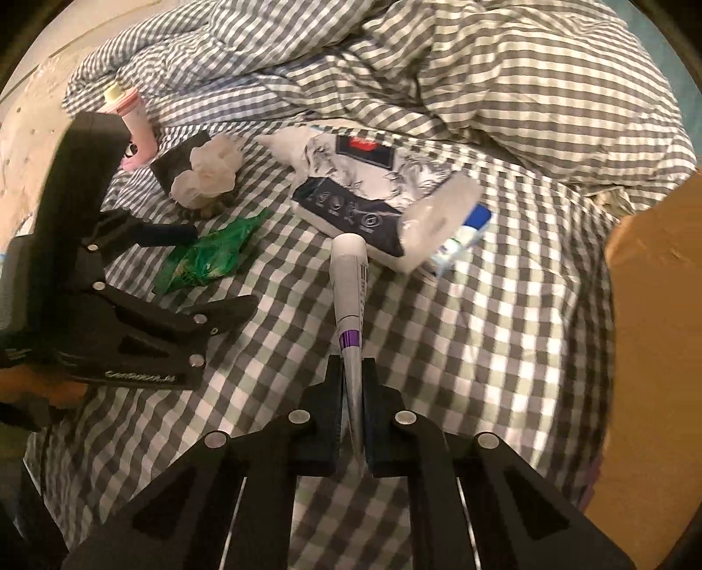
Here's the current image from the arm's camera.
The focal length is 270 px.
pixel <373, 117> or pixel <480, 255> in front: pixel <480, 255>
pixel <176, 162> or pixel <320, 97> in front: pixel <176, 162>
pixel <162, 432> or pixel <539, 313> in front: pixel <162, 432>
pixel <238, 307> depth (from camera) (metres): 0.149
